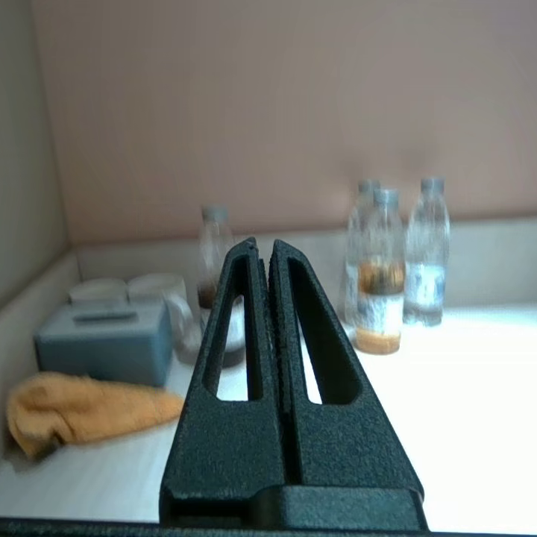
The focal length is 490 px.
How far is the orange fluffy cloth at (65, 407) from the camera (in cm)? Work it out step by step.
Physical span ≈ 16.3 cm
Opposite edges: (7, 422), (148, 387)
Span in pixels = sqrt((148 - 7)^2 + (422 - 387)^2) = 145 px
Depth = focal length * physical span / span in pixels = 490 * 16.3 / 145 = 55.1 cm
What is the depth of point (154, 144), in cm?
75.0
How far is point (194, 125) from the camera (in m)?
0.741
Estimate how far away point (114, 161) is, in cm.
75.9
